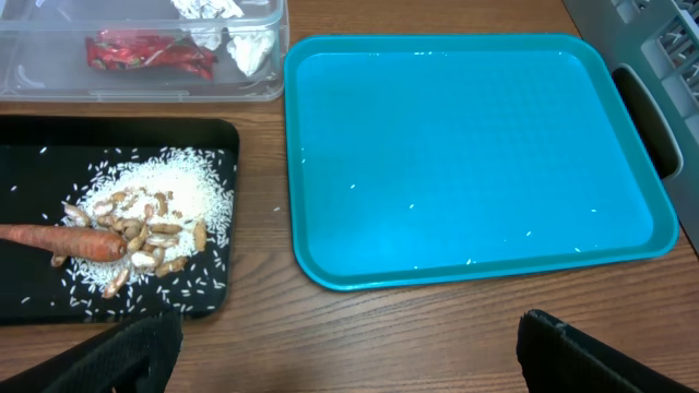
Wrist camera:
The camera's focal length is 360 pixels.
Check the wrist cam and decide if the hand goes up or down to aim at the red wrapper seen at (125, 49).
=> up
how far the teal tray seen at (472, 174) from gripper fingers
Report lengths in centimetres.
=> 33
Which one is the hand closer to, the carrot seen at (93, 245) or the black tray seen at (76, 138)?
=> carrot
